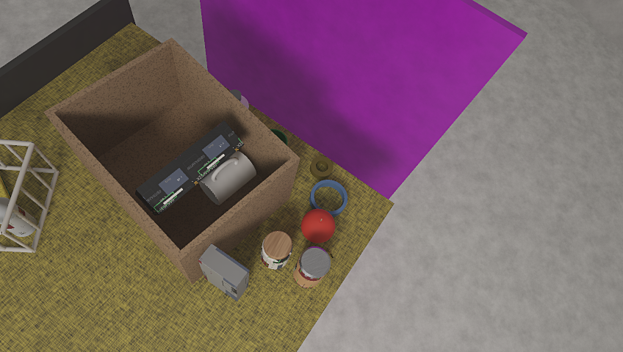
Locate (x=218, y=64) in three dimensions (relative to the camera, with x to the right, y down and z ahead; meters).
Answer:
(-0.373, -0.446, 1.693)

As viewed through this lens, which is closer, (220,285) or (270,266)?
(220,285)

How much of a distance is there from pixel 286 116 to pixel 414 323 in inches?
36.92

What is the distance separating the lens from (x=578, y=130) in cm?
212.9

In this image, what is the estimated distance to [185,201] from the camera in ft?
3.282

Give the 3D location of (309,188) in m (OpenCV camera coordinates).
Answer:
(-0.005, 0.031, 1.067)

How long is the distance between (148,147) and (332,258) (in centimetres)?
52.9

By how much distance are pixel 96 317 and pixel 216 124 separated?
50.0cm

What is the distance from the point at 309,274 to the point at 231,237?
18.3cm

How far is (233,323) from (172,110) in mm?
559

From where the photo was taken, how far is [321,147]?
1.696 meters

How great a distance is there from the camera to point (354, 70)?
1248 millimetres

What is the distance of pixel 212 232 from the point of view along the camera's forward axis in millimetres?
759

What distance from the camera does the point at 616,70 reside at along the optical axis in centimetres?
235.8

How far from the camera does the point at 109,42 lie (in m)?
1.162

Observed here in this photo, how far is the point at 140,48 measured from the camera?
117.0cm

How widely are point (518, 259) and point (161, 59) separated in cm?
159.0

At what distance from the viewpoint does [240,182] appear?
3.231 ft

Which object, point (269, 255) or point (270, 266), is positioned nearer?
point (269, 255)

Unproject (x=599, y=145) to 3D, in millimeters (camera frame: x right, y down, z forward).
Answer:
(1437, -152, 2108)
